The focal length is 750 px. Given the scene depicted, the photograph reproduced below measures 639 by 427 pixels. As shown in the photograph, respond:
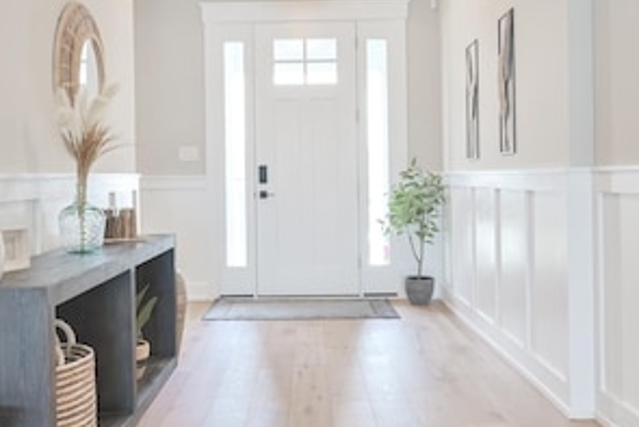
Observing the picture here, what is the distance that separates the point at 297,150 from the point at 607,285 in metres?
3.37

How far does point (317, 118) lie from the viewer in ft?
19.4

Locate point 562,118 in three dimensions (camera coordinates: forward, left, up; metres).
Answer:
(3.06, -0.98, 0.39)

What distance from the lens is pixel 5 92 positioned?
2.54m

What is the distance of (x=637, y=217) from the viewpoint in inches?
103

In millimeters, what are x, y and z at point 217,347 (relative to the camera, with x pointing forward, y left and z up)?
(4324, 584, -757)

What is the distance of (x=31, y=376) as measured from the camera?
6.38 ft

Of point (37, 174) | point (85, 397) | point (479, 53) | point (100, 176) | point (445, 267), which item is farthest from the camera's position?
point (445, 267)

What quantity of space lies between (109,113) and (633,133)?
8.55 feet

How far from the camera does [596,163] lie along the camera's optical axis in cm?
296

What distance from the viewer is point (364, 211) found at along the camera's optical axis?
19.6 ft

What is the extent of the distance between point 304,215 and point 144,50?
1837 millimetres

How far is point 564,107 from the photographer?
3.04 m

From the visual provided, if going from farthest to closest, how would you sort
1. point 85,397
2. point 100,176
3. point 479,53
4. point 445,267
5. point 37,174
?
point 445,267, point 479,53, point 100,176, point 37,174, point 85,397

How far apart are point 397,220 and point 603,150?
2802 millimetres

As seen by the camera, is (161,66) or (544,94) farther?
(161,66)

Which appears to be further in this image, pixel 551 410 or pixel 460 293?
pixel 460 293

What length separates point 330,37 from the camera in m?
5.89

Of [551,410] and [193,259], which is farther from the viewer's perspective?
[193,259]

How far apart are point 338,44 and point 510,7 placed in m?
2.27

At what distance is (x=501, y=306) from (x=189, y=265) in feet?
8.89

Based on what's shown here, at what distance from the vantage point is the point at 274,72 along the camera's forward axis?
19.3 ft

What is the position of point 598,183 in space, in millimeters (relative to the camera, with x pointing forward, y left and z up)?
(2924, -1067, 121)
